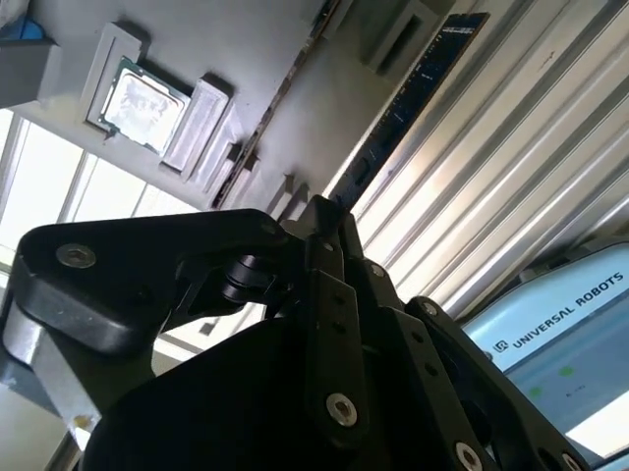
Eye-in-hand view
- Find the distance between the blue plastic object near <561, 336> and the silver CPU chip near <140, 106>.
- About 11.9 inches.
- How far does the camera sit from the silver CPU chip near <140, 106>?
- About 7.9 inches.
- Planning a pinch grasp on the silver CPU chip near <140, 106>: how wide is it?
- About 1.4 inches.
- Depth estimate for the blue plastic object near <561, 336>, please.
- About 10.5 inches.
